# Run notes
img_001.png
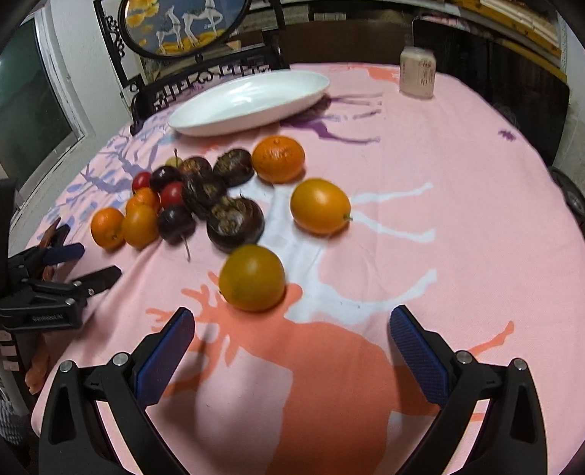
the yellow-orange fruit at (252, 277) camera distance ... 11.3cm
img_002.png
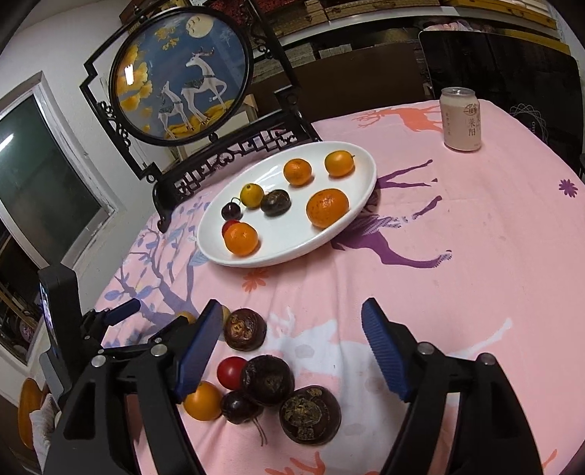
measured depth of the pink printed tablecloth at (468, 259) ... 16.2cm
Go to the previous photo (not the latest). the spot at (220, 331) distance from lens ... 12.5cm
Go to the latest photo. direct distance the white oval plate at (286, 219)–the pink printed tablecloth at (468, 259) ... 21.4cm
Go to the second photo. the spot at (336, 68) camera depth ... 84.8cm
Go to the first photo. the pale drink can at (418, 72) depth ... 27.0cm
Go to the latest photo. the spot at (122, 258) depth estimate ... 107.2cm
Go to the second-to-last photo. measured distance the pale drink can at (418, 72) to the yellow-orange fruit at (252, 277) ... 40.0cm
